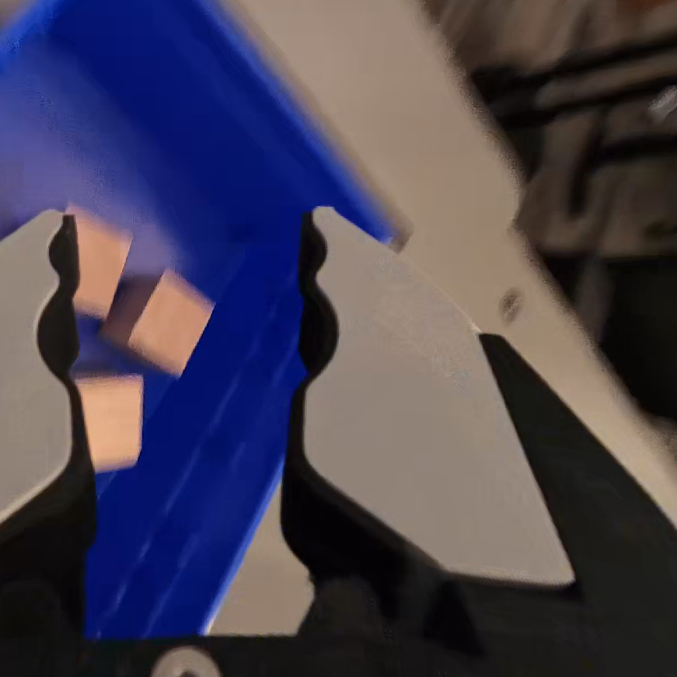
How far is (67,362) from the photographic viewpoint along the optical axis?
0.336ft

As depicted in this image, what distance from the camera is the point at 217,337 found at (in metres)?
0.371

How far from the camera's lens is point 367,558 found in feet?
0.242

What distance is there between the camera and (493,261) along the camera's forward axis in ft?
2.119

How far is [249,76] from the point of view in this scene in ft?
0.919
